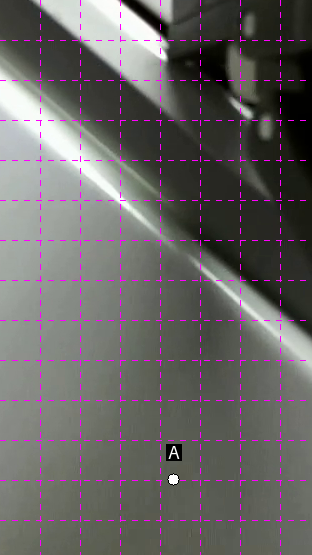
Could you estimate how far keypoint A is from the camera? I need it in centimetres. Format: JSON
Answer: {"value_cm": 17.5}
